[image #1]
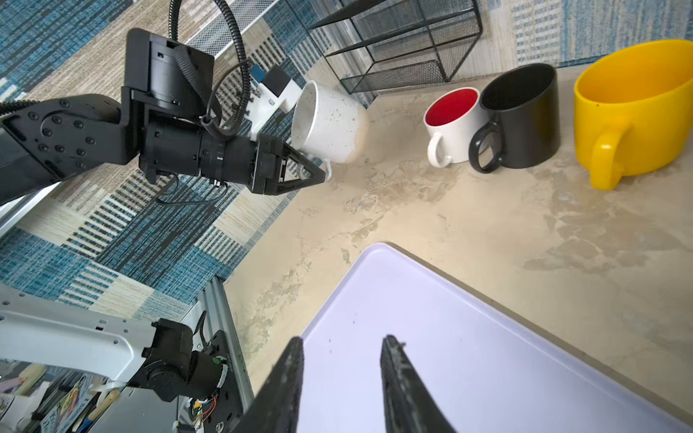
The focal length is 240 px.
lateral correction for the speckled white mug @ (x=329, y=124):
left
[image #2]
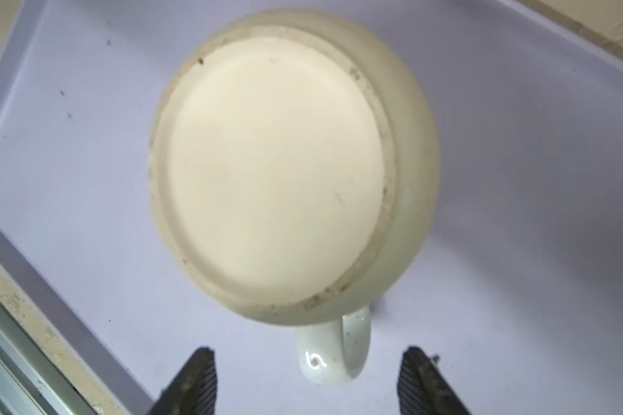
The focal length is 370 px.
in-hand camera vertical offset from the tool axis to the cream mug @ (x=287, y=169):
up: 2in
